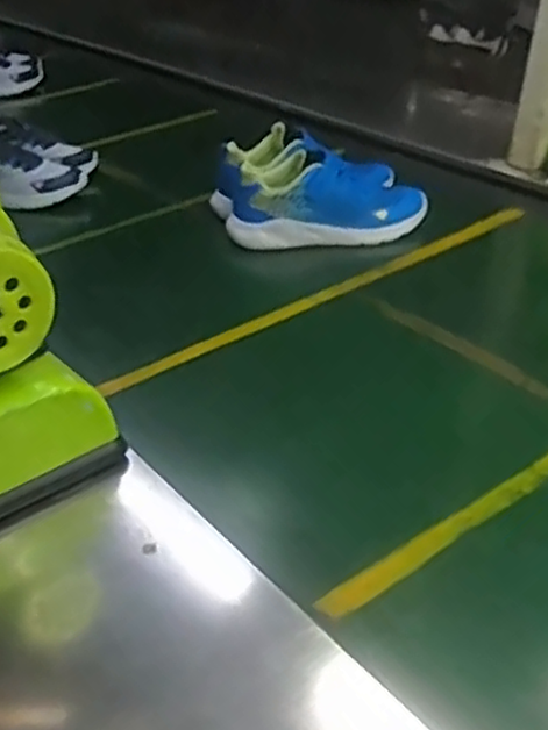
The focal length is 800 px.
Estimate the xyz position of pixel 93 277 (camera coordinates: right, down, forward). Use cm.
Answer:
(-23.9, -11.3, 103.3)

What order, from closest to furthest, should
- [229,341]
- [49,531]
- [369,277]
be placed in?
[49,531] < [229,341] < [369,277]

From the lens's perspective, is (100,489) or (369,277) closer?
(100,489)

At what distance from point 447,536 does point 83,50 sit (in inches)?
62.62

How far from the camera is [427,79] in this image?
220.4 cm

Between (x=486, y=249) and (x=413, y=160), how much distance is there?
0.573ft

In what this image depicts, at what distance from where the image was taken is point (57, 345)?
31.68 inches

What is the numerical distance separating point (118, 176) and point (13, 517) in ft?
2.655

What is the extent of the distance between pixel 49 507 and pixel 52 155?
2.528 feet

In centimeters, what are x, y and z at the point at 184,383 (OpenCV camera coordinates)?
(-9.9, 2.1, 84.9)

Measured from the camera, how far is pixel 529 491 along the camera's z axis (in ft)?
2.255

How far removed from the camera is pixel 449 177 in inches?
48.51

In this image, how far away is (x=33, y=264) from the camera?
1.834 feet

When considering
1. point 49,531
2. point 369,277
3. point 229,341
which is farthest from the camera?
point 369,277

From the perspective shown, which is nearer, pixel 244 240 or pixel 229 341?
pixel 229 341

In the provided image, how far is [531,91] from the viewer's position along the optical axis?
1.137 meters

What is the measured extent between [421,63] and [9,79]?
1.088 m

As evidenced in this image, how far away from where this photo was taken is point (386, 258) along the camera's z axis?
41.79 inches

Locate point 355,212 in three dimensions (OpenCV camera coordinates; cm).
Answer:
(9.9, -19.5, 108.1)

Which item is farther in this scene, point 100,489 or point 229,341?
point 229,341

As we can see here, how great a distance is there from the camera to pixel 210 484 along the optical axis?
0.857 m

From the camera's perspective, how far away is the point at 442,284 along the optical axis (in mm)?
1249

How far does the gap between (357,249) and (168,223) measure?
0.270 m
